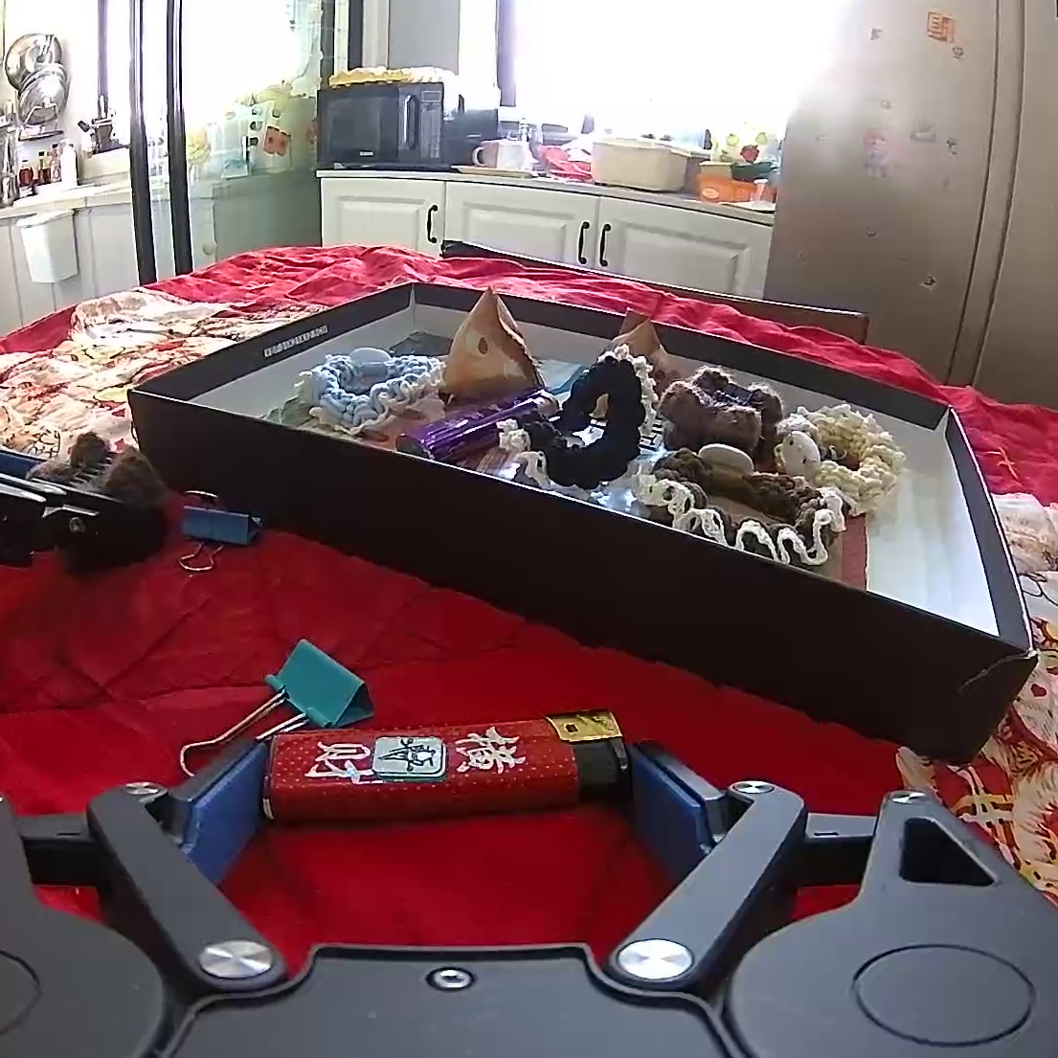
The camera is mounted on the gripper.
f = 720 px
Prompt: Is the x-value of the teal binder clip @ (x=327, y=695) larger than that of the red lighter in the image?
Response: no

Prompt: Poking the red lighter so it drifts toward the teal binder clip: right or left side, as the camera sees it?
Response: right

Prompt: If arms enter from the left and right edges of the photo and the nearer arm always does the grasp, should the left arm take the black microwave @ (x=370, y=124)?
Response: yes

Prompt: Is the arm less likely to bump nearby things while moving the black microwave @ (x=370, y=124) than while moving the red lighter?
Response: no

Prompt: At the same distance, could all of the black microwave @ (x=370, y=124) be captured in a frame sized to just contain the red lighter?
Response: no

